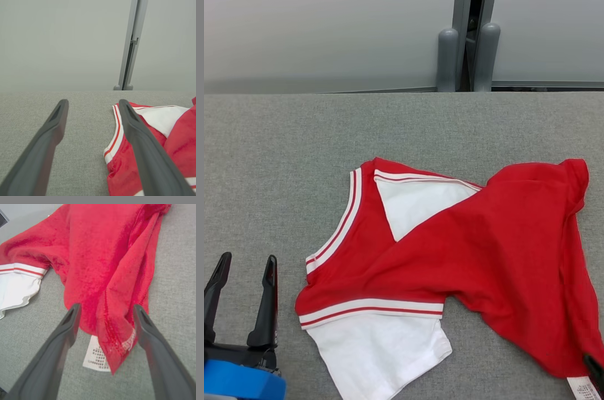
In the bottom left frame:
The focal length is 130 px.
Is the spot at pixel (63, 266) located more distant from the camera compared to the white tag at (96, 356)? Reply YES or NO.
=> YES.
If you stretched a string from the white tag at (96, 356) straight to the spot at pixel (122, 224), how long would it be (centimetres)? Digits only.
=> 16.2
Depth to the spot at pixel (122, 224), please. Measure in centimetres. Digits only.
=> 16.7
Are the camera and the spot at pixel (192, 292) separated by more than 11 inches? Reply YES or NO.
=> NO.
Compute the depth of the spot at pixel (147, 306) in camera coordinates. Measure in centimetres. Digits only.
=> 14.1
